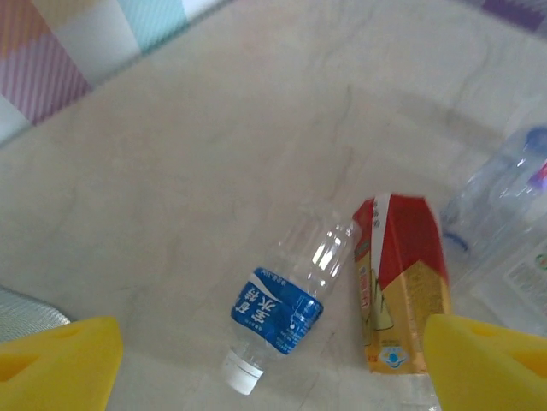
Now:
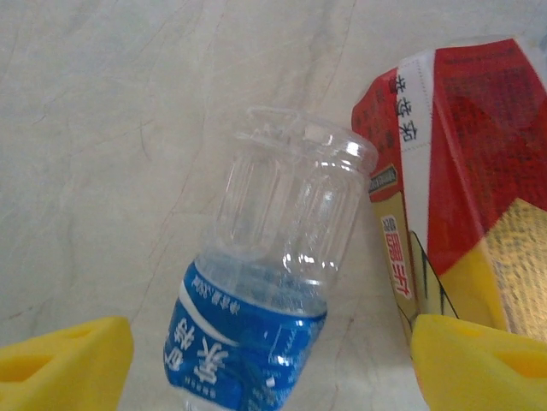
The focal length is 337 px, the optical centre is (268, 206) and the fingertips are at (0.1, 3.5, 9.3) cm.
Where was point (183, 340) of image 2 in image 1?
[251, 297]
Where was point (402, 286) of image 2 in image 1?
[365, 302]
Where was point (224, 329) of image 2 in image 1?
[276, 293]
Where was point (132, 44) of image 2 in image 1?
[240, 157]
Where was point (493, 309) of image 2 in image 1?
[403, 305]
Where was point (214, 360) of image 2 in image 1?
[266, 309]
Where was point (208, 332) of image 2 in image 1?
[266, 294]
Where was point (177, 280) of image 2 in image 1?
[235, 287]
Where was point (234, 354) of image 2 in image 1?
[277, 307]
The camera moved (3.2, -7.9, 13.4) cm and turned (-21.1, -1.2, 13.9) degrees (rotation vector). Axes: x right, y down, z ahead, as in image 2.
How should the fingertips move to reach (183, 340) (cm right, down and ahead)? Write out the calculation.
Same point in image 1: (251, 297)
Lens distortion: small
Without the rotation = (251, 297) rotated by (21.1, 1.2, -13.9) degrees = (265, 172)
Parallax in y = 172 - 340 = -168 px
Pixels from centre = 172 - 206 = -34 px
Depth = (focal length × move down - pixels from centre × move ahead) / parallax = (337 × (-7.9) - (-34) × 13.4) / (-168) = (-2662.3 - (-455.6)) / (-168) = -2206.7 / (-168) = 13.1 cm
Right of the camera = (x - centre x) × depth / focal length = (183 - 268) × 13.1 / 337 = -3.3 cm
Down from the camera = (y - centre y) × depth / focal length = (340 - 206) × 13.1 / 337 = 5.2 cm
Offset = (right, down, depth) - fingertips = (-3.3, 5.2, 13.1) - (0.1, 3.5, 9.3) = (-3.4, 1.7, 3.8) cm
Between the fingers? no
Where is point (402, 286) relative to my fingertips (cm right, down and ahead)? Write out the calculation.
Same point in image 1: (365, 302)
Lens distortion: small
Without the rotation = (365, 302) rotated by (21.1, 1.2, -13.9) degrees = (375, 150)
Parallax in y = 150 - 286 = -136 px
Pixels from centre = 150 - 206 = -56 px
Depth = (focal length × move down - pixels from centre × move ahead) / parallax = (337 × (-7.9) - (-56) × 13.4) / (-136) = (-2662.3 - (-750.4)) / (-136) = -1911.9 / (-136) = 14.1 cm
Right of the camera = (x - centre x) × depth / focal length = (402 - 268) × 14.1 / 337 = 5.6 cm
Down from the camera = (y - centre y) × depth / focal length = (286 - 206) × 14.1 / 337 = 3.3 cm
Offset = (right, down, depth) - fingertips = (5.6, 3.3, 14.1) - (0.1, 3.5, 9.3) = (5.5, -0.2, 4.8) cm
Between the fingers? no
